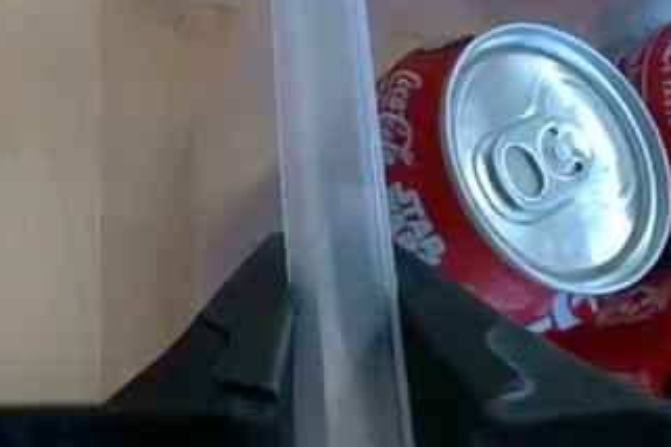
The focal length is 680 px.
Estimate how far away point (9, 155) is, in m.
0.218
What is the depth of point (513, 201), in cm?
12.4
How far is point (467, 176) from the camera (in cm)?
12.3
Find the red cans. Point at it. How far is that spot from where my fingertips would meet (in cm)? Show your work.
Where the fingertips would meet: at (323, 274), depth ≈ 10.9 cm
Red cans: at (554, 189), depth ≈ 12.8 cm
Ahead = object depth − fingertip depth = 12.8 − 10.9 = 1.9 cm
Right of the fingertips ≈ 4.6 cm
Down from the fingertips ≈ -1.3 cm
Total distance = √(ahead² + right² + down²) = √(1.9² + 4.6² + (-1.3)²) = 5.1 cm
